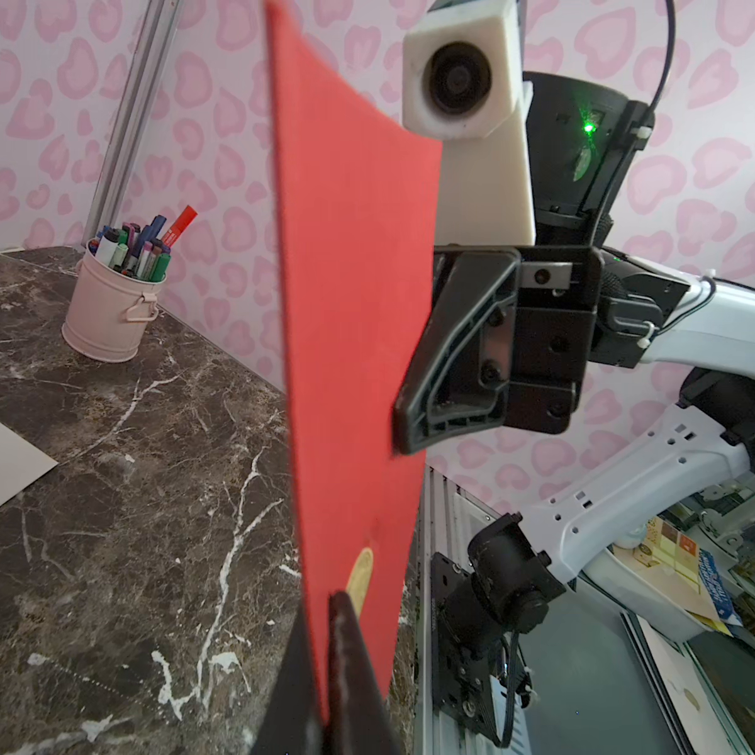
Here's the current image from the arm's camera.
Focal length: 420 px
lateral gap from the jaws to the red paper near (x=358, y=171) (cm; positive means left)	-0.5
approach-axis distance from the jaw tips to the red paper (cm)	1.5
in-hand camera vertical offset from the tool axis to the red paper (cm; count up as positive)	+8.5
